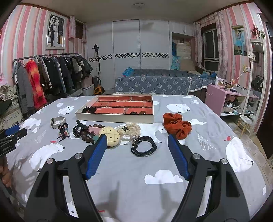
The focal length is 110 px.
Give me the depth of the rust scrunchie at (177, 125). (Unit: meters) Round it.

0.3 m

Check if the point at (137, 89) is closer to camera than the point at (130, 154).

no

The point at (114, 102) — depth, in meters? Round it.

0.6 m

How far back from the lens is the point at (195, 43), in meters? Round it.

2.7 m

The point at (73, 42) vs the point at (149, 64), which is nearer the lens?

the point at (73, 42)

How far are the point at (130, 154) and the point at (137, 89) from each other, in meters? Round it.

1.5 m

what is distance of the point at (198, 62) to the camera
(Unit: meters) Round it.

2.8 m

